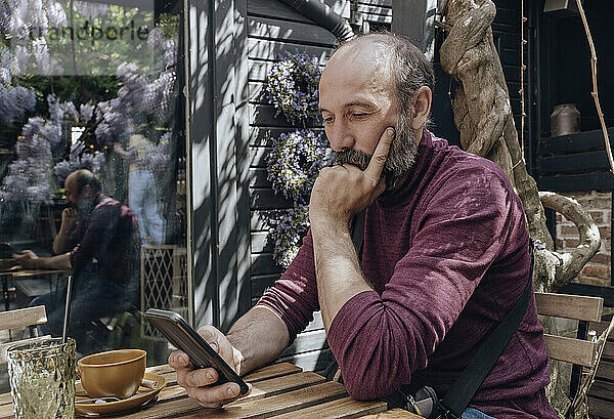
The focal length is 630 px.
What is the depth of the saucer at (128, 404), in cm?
115.4
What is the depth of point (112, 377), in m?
1.183
